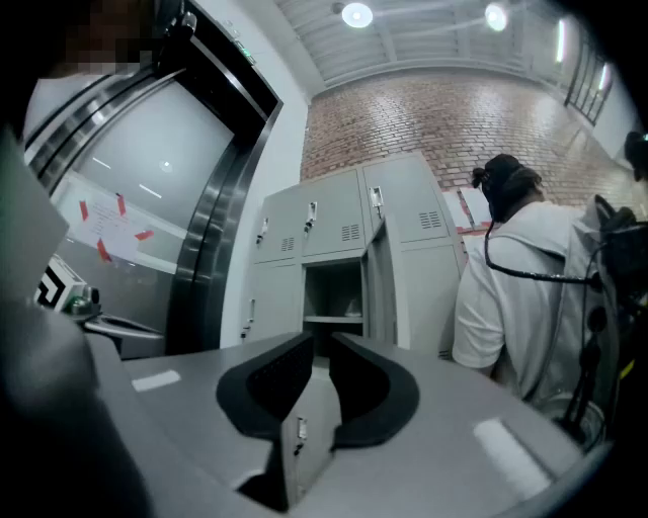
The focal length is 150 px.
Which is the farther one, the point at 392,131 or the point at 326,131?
the point at 326,131

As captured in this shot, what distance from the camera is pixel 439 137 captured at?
1.01 metres

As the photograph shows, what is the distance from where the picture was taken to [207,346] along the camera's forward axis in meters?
0.47

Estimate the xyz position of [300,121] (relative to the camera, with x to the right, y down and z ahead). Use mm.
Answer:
(-350, -1902, 1721)

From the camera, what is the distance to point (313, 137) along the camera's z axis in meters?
1.69

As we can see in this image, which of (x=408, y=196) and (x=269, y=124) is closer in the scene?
(x=408, y=196)

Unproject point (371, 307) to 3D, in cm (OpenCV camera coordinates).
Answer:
(13.9, 15.2, 44.0)

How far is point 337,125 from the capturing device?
5.231 ft

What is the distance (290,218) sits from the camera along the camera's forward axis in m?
0.73

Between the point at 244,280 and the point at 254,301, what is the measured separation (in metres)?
0.14

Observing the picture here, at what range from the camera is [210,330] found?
1.631ft

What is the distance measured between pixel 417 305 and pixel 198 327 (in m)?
0.82

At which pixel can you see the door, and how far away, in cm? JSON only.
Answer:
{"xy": [384, 288], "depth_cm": 33.9}

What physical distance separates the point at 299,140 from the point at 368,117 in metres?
0.90

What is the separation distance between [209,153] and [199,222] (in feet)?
1.65

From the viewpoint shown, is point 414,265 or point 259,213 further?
point 259,213

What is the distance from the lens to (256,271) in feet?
2.30

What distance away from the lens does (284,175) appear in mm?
1199
